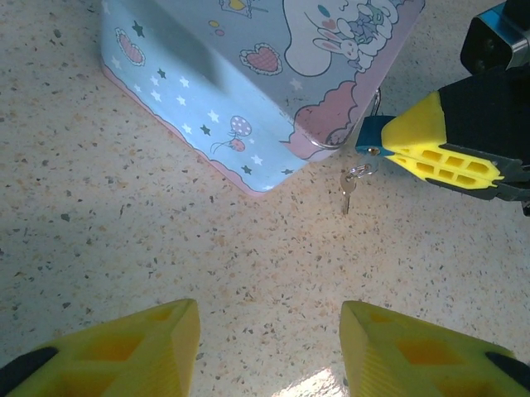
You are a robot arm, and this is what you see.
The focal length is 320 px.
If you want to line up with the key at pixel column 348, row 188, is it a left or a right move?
Relative to the end effector, the key at pixel column 348, row 188 falls on the right.
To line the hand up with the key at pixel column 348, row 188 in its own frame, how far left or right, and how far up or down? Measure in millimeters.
In the end effector's frame, pointing the fingers straight at the key at pixel column 348, row 188 calls for a shift of 57 mm right and 28 mm down.
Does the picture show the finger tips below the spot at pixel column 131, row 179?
Yes.
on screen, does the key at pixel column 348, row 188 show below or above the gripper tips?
In the picture, the key at pixel column 348, row 188 is above the gripper tips.
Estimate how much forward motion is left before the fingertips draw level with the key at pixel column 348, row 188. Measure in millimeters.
The axial distance from the jaws to the key at pixel column 348, row 188 is 146 mm.
